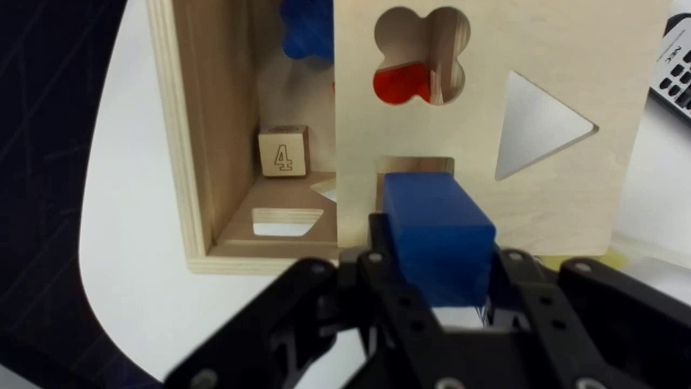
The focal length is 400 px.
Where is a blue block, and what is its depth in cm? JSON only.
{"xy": [437, 232], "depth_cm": 12.4}
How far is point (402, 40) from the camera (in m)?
0.271
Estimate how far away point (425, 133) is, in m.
0.170
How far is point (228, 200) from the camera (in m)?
0.217
